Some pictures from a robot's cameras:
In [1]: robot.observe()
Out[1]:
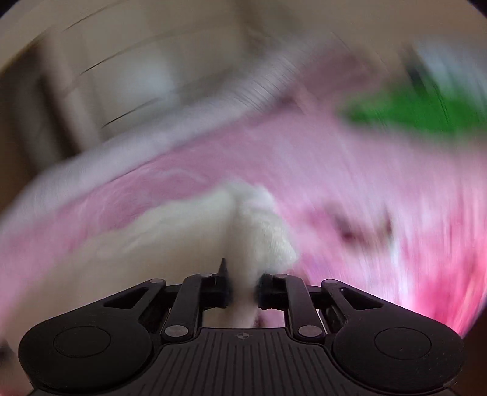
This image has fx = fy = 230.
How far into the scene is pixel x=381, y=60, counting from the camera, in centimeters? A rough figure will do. 70
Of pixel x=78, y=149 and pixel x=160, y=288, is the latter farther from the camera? no
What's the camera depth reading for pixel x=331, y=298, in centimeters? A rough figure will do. 8
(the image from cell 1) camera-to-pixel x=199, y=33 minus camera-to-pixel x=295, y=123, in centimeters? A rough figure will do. 100
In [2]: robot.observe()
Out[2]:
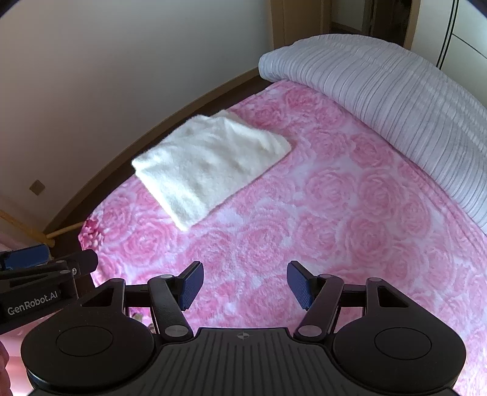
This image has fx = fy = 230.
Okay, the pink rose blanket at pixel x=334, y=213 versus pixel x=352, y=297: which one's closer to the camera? pixel x=352, y=297
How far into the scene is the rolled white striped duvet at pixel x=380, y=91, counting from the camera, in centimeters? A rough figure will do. 47
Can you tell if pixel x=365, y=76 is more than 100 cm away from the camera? no
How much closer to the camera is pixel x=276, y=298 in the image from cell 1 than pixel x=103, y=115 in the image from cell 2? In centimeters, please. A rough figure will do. 94
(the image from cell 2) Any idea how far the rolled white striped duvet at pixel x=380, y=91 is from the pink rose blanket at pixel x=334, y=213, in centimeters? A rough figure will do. 38
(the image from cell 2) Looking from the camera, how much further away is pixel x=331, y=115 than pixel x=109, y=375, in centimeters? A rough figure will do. 54
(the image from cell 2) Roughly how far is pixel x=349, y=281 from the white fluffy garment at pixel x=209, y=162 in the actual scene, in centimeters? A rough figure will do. 39
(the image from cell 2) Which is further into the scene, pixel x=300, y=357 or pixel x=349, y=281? pixel x=349, y=281
